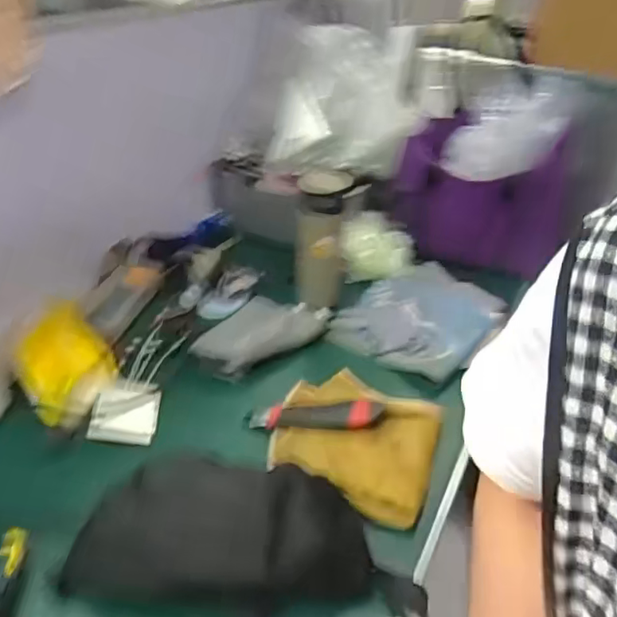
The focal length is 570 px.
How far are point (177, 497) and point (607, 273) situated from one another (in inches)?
15.97

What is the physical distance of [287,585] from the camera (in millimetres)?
504

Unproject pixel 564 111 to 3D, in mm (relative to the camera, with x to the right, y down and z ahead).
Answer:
(408, -314, 879)

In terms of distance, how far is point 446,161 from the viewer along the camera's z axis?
0.914 meters

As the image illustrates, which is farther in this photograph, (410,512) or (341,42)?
(341,42)

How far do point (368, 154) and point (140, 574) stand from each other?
72.2 cm

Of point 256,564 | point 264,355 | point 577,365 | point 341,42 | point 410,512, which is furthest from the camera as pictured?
point 341,42

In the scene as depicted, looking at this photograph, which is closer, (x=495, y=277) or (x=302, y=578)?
(x=302, y=578)

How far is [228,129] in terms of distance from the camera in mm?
1076

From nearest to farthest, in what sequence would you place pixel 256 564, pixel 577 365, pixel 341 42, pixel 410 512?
pixel 577 365 → pixel 256 564 → pixel 410 512 → pixel 341 42

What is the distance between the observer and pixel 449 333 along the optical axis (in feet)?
2.727

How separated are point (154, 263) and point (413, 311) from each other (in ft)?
1.368

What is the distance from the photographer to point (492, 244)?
931 mm

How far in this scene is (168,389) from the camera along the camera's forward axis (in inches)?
29.49

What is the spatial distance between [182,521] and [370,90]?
0.730 metres

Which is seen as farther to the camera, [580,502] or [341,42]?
[341,42]

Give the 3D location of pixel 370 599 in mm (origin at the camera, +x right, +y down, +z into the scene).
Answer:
(56, 258, 532)

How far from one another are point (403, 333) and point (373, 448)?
225 mm

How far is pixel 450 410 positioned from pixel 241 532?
0.313 meters

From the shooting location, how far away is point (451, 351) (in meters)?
0.802

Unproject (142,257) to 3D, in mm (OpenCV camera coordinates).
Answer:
(-268, -84, 914)

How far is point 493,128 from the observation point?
0.876m

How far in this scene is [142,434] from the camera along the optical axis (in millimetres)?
692
